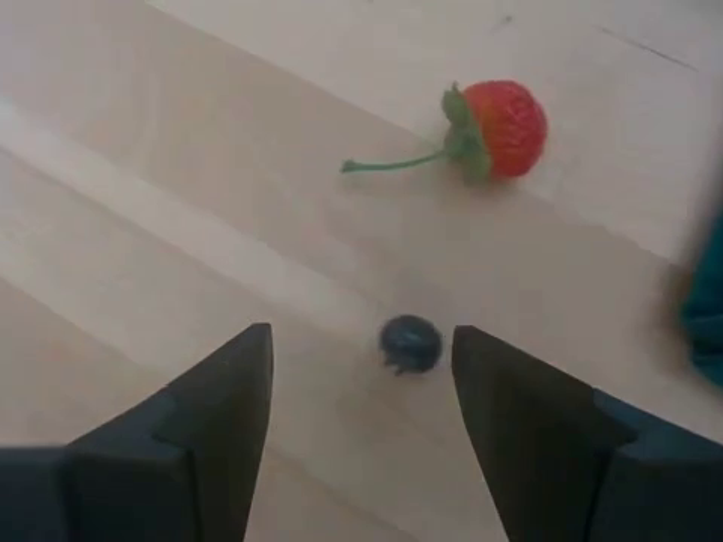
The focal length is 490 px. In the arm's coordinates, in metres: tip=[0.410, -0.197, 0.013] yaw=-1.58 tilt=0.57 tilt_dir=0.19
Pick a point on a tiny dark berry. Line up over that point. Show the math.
Tiny dark berry: pixel (411, 345)
Spot straight below the gripper: (373, 355)
Offset right in the picture ≈ 0.010 m
Offset up in the picture ≈ 0.002 m
Picture right, in the arm's axes = (cos(yaw), sin(yaw)) = (cos(-1.58), sin(-1.58)) = (-0.009, -1.000)
Picture up, in the arm's axes = (-sin(yaw), cos(yaw)) = (1.000, -0.009)
Move = offset right * picture right + offset up * picture up = 0.010 * (-0.009, -1.000) + 0.002 * (1.000, -0.009) = (0.002, -0.010) m
New position = tip + move = (0.410, -0.197) + (0.002, -0.010) = (0.412, -0.207) m
Length of the move = sqrt(0.002^2 + (-0.010)^2) = 0.010 m
Already lined up (within 0.02 m)? 0.010 < 0.02, so yes
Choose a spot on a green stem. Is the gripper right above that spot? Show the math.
Green stem: pixel (402, 163)
Spot straight below the gripper: (373, 355)
Offset right in the picture ≈ 0.009 m
Offset up in the picture ≈ 0.053 m
Picture right, in the arm's axes = (cos(yaw), sin(yaw)) = (cos(-1.58), sin(-1.58)) = (-0.009, -1.000)
Picture up, in the arm's axes = (-sin(yaw), cos(yaw)) = (1.000, -0.009)
Move = offset right * picture right + offset up * picture up = 0.009 * (-0.009, -1.000) + 0.053 * (1.000, -0.009) = (0.053, -0.009) m
New position = tip + move = (0.410, -0.197) + (0.053, -0.009) = (0.463, -0.206) m
Length of the move = sqrt(0.053^2 + (-0.009)^2) = 0.054 m
Lined up (within 0.02 m)? 0.054 >= 0.02, so no
